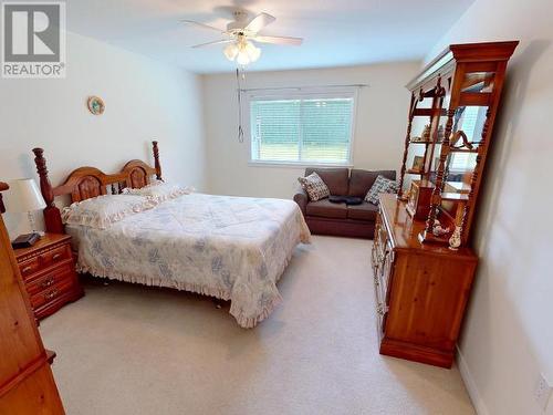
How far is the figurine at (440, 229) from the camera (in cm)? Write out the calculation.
Endpoints: (432, 229), (450, 229)
Actual size ≈ 12.2 cm
Apparent size = 450 - 432 = 18 px
Focal length ≈ 270 px
Depth = focal length × actual size / apparent size = 270 × 12.2 / 18 = 183.0 cm
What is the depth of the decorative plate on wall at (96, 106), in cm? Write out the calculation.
Endpoints: (95, 96), (95, 115)
Actual size ≈ 21.3 cm
Apparent size = 115 - 96 = 19 px
Depth = focal length × actual size / apparent size = 270 × 21.3 / 19 = 302.7 cm
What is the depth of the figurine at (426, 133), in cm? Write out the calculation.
Endpoints: (427, 123), (425, 142)
Actual size ≈ 17.6 cm
Apparent size = √((427 - 425)² + (142 - 123)²) = 19 px
Depth = focal length × actual size / apparent size = 270 × 17.6 / 19 = 250.1 cm
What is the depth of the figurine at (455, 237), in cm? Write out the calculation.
Endpoints: (455, 226), (455, 250)
Actual size ≈ 15.2 cm
Apparent size = 250 - 226 = 24 px
Depth = focal length × actual size / apparent size = 270 × 15.2 / 24 = 171.0 cm
